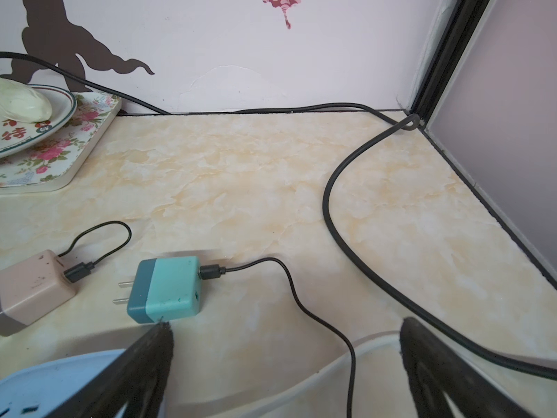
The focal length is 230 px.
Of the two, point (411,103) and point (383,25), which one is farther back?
point (411,103)
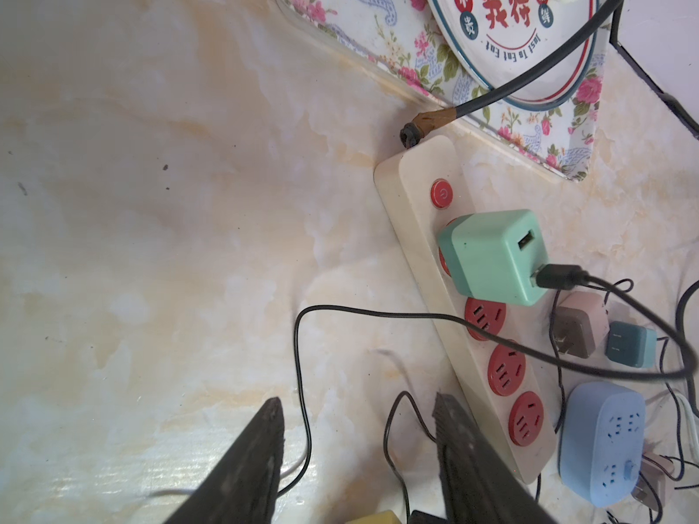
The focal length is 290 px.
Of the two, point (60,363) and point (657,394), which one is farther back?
point (657,394)
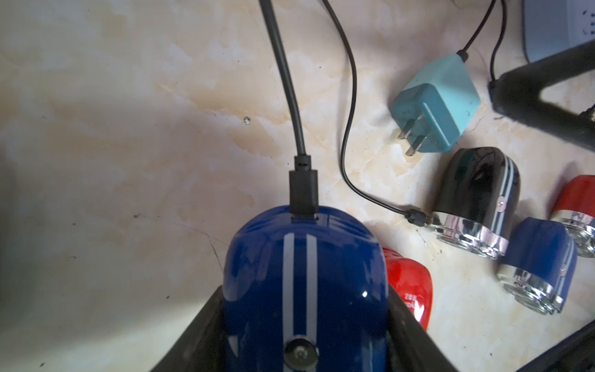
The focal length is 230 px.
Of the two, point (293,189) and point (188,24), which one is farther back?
point (188,24)
